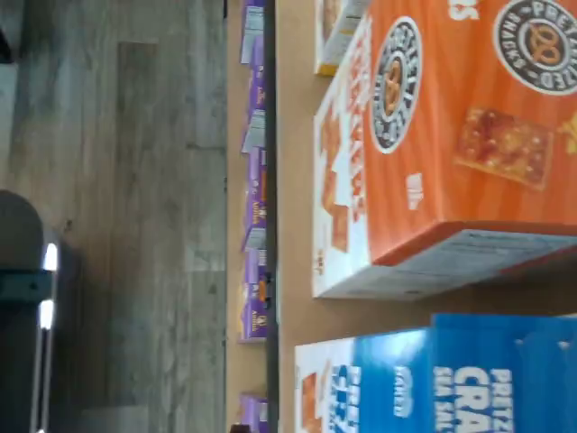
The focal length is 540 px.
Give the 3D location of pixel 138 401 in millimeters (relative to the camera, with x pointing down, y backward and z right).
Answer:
(319, -996, -287)

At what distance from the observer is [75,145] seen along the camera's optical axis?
1.093 meters

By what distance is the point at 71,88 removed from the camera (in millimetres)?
1122

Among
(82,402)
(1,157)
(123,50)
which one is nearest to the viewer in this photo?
(82,402)

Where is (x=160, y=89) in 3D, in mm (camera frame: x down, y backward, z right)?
(-289, -1157, -287)

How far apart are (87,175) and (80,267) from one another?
18.4 centimetres

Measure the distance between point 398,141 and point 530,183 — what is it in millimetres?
56

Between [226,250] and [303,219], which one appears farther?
[226,250]

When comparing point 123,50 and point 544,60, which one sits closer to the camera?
point 544,60

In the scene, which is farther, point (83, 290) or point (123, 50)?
point (123, 50)

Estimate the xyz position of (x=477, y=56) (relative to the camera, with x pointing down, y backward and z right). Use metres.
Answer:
(-0.061, -0.198, 0.066)

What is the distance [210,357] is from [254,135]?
0.427 m

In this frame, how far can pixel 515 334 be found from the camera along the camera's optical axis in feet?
0.559

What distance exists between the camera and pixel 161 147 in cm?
112.4

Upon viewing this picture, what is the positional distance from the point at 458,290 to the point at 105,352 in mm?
792

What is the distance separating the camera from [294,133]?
0.408 m

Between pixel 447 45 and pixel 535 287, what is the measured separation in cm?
26.4

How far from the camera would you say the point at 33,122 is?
109.0cm

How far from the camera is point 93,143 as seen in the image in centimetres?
110.1

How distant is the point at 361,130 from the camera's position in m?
0.277

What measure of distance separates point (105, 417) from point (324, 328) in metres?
0.756

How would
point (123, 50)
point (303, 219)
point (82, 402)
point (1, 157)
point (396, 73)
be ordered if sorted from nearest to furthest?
point (396, 73)
point (303, 219)
point (82, 402)
point (1, 157)
point (123, 50)

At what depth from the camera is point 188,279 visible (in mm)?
1067
